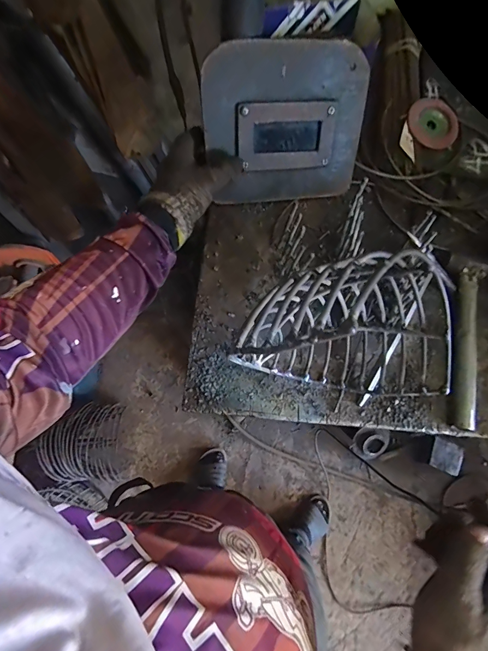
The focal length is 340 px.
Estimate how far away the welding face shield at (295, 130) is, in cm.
46.0
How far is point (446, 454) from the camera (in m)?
1.147
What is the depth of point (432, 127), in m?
0.535
